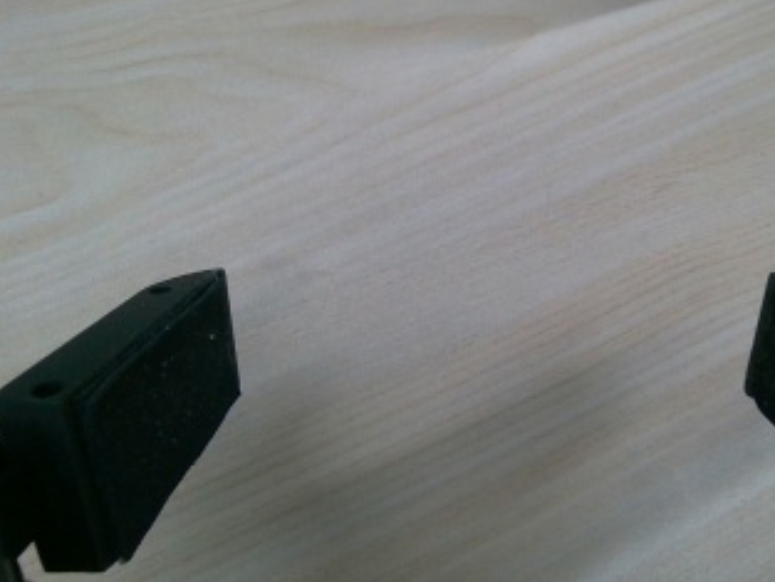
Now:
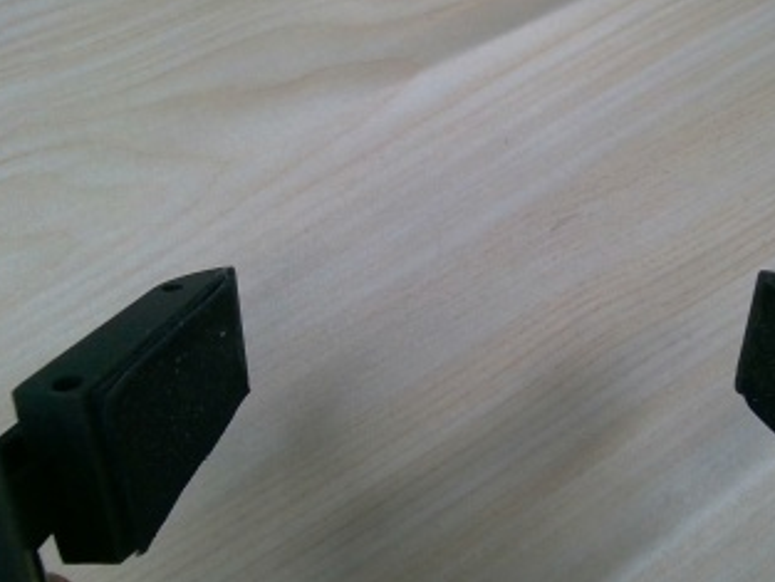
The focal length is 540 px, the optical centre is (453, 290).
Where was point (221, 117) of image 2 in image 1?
[351, 48]
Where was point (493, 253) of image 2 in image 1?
[600, 207]
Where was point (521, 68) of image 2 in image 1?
[634, 40]
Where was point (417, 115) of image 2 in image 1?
[534, 71]
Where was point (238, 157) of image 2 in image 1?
[365, 87]
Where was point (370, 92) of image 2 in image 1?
[491, 44]
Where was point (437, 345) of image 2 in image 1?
[542, 284]
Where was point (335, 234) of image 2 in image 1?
[453, 170]
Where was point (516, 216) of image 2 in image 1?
[622, 176]
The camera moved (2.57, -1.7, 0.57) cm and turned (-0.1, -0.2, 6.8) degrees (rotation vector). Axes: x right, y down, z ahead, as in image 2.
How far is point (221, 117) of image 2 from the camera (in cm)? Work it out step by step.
Same point in image 1: (351, 48)
Lens distortion: small
With the camera's turn undone = (351, 48) rotated by (0.1, 0.2, -6.8) degrees = (325, 61)
Parallax in x = 325 - 221 = 104 px
Pixels from centre = 325 - 453 = -128 px
Depth = (focal length × move right - pixels from centre × move ahead) / parallax = (540 × 2.57 - (-128) × 0.57) / 104 = (1387.8 - (-72.96)) / 104 = 1460.76 / 104 = 14.0 cm
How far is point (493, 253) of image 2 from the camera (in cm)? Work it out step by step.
Same point in image 1: (600, 207)
Lens distortion: small
With the camera's turn undone = (600, 207) rotated by (0.1, 0.2, -6.8) degrees = (591, 189)
Parallax in x = 591 - 493 = 98 px
Pixels from centre = 591 - 453 = 138 px
Depth = (focal length × move right - pixels from centre × move ahead) / parallax = (540 × 2.57 - 138 × 0.57) / 98 = (1387.8 - 78.66) / 98 = 1309.14 / 98 = 13.4 cm
